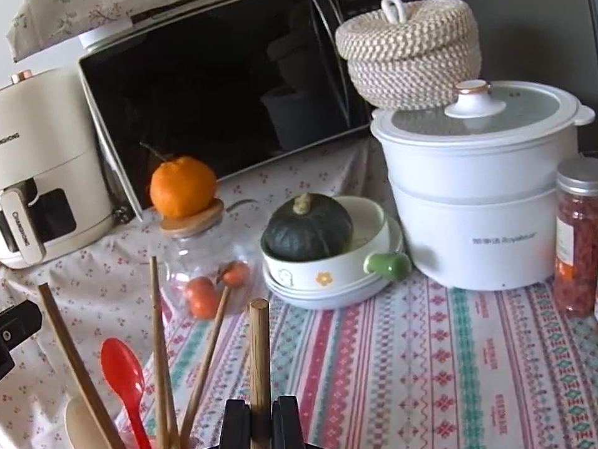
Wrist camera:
The squash near (312, 227) — how wide is it in reality (cm)? Roughly is fine. Write numbers in words.
Answer:
ten centimetres
Checking: how far is the squash near (312, 227) from the red spoon near (121, 368) (cm)? Roughly is fine. Write numbers in words.
Answer:
twenty-nine centimetres
